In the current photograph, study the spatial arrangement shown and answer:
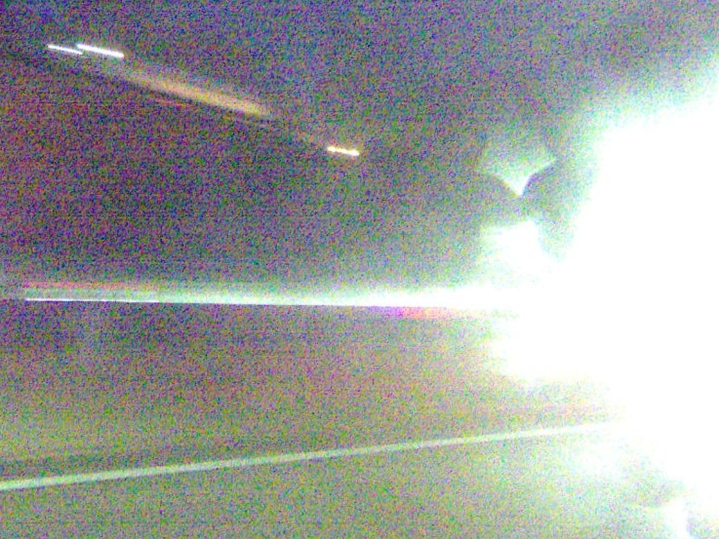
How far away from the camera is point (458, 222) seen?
43.8 metres

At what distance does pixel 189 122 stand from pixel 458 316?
81.6 feet

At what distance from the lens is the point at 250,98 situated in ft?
174

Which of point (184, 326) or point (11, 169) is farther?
point (11, 169)

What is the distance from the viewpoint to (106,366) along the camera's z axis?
8.74 m

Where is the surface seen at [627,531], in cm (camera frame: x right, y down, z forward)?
(164, 158, 646)

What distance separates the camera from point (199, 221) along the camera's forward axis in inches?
1307

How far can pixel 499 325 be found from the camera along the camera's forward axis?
14137 millimetres

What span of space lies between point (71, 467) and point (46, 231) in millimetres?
22694

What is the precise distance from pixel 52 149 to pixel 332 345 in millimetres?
22058

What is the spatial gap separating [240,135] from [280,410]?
31226 mm

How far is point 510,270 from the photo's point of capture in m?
43.9

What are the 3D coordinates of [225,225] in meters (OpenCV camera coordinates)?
(-4.73, -1.50, 34.06)

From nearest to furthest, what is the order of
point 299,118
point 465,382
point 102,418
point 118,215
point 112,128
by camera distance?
point 102,418 < point 465,382 < point 118,215 < point 112,128 < point 299,118

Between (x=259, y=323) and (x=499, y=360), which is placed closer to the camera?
(x=259, y=323)

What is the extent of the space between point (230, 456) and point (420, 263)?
30.5m

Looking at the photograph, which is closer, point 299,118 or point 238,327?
point 238,327

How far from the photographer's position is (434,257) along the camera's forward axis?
4035 cm

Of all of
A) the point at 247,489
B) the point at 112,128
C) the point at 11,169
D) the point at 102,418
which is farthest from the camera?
the point at 112,128

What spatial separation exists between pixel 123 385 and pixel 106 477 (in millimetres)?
1580

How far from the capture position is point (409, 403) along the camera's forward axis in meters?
11.6

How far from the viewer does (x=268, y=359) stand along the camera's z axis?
33.5 ft

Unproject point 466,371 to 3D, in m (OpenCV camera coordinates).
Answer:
(1.31, 1.24, 12.60)
